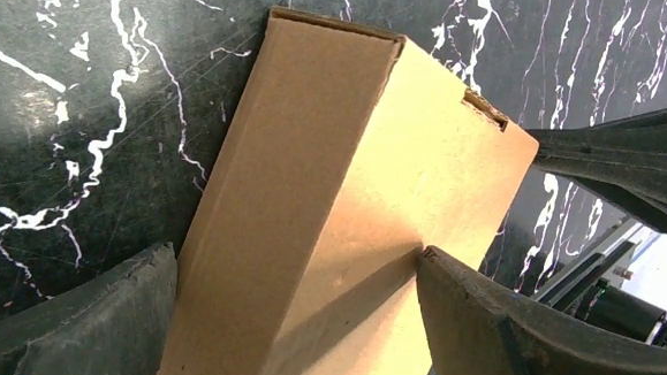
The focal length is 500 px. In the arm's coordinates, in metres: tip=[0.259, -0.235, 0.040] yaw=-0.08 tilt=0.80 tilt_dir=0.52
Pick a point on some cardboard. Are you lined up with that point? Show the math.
Cardboard: at (373, 161)
Where the gripper would land if lowered vertically: (294, 253)
Error right in the image ≈ 0.004 m
Error up in the image ≈ 0.036 m
Image right, in the arm's axes = (cos(yaw), sin(yaw)) = (cos(-0.08), sin(-0.08)) = (0.997, -0.080)
Image up, in the arm's axes = (-sin(yaw), cos(yaw)) = (0.080, 0.997)
Move = error right × image right + error up × image up = 0.004 × (0.997, -0.080) + 0.036 × (0.080, 0.997) = (0.007, 0.036) m
Goal = tip + move = (0.259, -0.235) + (0.007, 0.036) = (0.266, -0.199) m
Length of the move = √(0.007² + 0.036²) = 0.037 m
Lined up (within 0.02 m)? 0.037 ≥ 0.02, so no
